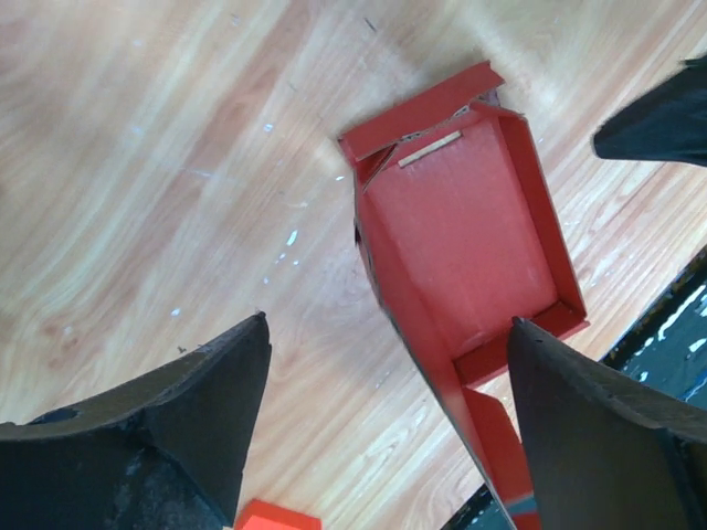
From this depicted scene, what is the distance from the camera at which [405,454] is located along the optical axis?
30.7cm

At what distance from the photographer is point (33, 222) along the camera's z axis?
225mm

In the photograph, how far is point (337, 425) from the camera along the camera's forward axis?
29.0 centimetres

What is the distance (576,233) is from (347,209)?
134mm

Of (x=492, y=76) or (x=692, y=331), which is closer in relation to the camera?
(x=492, y=76)

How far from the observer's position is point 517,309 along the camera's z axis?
0.907 ft

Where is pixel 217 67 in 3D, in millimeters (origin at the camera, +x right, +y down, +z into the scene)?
(-58, -85, 212)

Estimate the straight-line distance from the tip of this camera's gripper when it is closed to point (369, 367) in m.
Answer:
0.136

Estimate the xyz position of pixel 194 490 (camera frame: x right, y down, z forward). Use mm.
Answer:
(-30, 43, 94)

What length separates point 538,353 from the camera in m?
0.114

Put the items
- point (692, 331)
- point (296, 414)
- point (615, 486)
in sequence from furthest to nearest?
point (692, 331) → point (296, 414) → point (615, 486)

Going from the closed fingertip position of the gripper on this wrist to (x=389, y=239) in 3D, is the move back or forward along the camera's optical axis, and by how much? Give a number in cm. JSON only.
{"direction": "forward", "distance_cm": 9.8}

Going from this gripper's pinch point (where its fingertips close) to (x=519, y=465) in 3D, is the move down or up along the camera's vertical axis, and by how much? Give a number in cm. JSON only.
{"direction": "down", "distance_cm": 6.9}

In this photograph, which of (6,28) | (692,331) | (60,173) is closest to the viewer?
(6,28)

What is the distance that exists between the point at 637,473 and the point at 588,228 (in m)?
0.225

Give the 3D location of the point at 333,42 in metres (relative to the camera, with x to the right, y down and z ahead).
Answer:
(-0.009, -0.099, 0.213)

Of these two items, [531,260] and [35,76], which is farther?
[531,260]

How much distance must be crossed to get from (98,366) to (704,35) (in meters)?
0.358

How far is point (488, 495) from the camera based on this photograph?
33.6 cm

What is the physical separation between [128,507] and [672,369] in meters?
0.358

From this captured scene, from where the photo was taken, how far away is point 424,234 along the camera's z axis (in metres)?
0.252

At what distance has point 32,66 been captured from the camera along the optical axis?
0.203 m

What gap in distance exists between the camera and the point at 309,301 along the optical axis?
0.846 ft

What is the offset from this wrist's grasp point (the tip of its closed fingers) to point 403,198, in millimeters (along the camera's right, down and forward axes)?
(15, -53, 95)

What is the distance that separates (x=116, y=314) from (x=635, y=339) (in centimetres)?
31.4

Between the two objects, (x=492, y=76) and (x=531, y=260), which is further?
(x=531, y=260)

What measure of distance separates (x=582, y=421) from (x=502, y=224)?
0.181 metres
